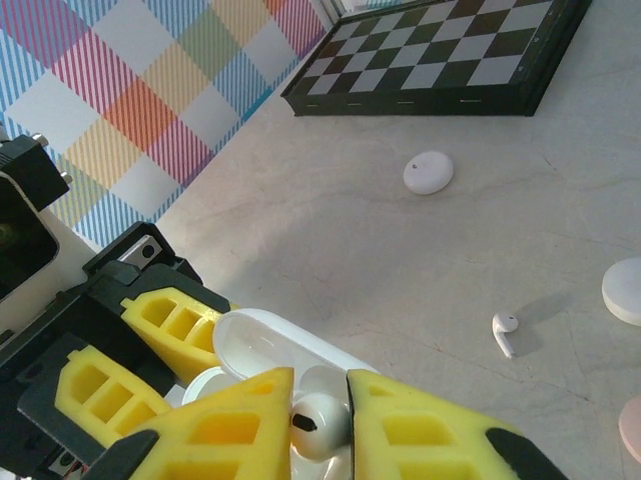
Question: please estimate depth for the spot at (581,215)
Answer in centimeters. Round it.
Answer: It's about 30 centimeters away.

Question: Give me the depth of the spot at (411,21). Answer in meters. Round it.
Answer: Somewhere near 0.52 meters.

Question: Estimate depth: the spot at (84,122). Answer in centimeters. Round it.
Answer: It's 61 centimeters away.

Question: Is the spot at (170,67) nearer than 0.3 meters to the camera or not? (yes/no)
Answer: No

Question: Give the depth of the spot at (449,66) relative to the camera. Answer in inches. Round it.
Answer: That's 17 inches.

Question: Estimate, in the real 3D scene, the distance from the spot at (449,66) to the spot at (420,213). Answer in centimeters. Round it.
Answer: Roughly 17 centimeters.

